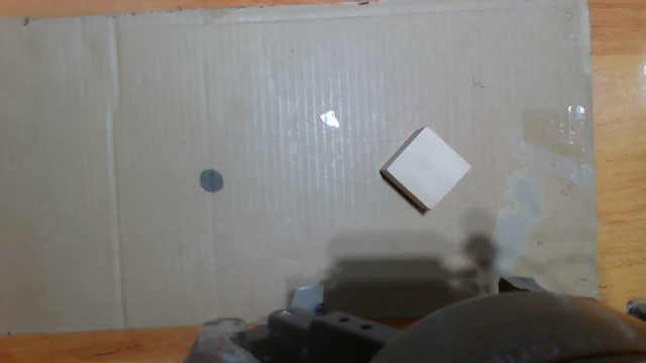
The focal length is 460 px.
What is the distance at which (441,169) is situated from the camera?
14.50 inches

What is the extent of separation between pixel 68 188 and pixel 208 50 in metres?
0.18

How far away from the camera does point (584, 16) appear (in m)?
0.41

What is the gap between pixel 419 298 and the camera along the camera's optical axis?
1.385 ft

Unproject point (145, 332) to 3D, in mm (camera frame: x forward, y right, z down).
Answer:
(428, -171, 138)

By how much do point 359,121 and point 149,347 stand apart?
28.7 cm

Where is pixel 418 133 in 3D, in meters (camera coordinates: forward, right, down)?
(0.382, 0.074, -0.043)

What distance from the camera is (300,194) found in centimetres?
42.1

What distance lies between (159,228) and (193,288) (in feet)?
0.21

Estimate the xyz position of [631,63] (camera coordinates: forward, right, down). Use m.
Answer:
(0.418, 0.275, -0.111)

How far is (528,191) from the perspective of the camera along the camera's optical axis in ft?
1.38

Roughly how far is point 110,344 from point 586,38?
52.0 cm

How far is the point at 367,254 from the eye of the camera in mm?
422

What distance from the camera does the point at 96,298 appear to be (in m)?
0.42

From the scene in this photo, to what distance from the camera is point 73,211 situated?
421mm

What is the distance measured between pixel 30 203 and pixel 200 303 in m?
0.18

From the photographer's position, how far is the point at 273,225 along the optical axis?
0.42 metres

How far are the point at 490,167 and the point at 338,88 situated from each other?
0.16 meters
